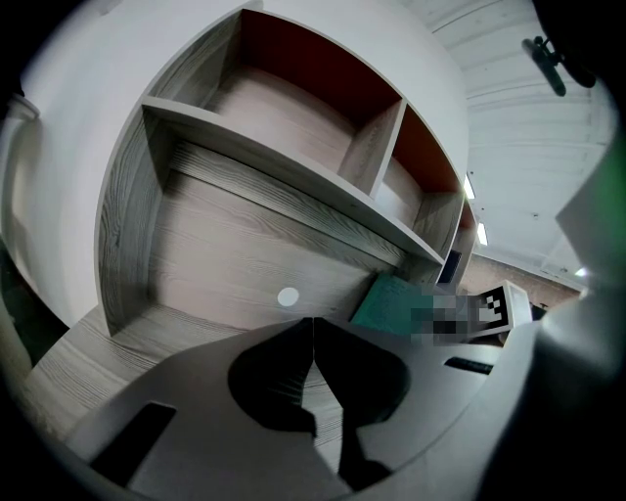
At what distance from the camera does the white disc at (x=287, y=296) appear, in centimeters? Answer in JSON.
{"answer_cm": 32.1}
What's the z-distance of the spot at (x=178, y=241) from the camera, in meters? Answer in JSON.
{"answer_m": 0.218}
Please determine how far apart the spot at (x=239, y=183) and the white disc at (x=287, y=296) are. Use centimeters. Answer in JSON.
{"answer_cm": 24.8}
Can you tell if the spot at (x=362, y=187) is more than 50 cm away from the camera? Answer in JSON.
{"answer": false}
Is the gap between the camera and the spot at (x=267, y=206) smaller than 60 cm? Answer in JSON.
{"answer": true}
